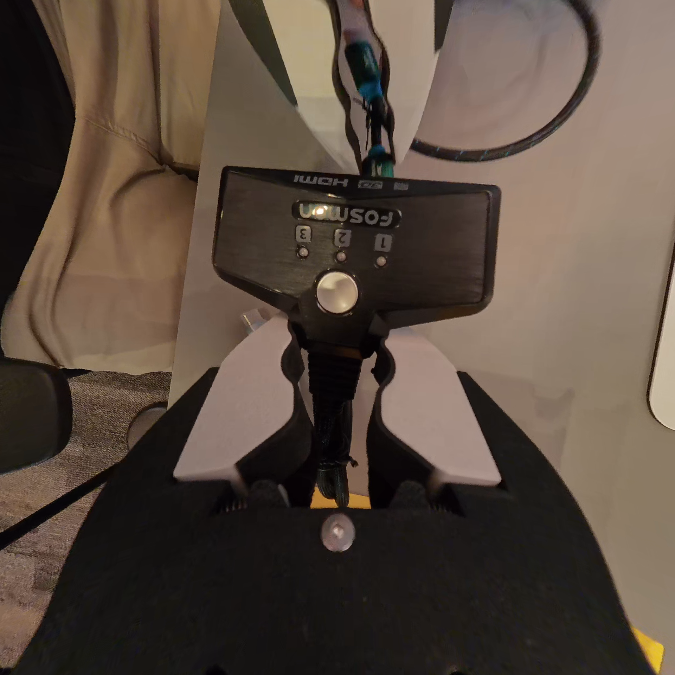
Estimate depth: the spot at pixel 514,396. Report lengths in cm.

24.7 cm

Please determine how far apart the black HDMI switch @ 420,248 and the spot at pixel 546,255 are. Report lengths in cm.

21.6 cm

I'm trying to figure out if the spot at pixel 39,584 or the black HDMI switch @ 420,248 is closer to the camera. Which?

the black HDMI switch @ 420,248

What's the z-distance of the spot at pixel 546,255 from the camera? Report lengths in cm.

24.1 cm

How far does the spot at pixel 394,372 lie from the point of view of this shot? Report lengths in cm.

9.0 cm

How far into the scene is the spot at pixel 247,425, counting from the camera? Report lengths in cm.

7.2 cm

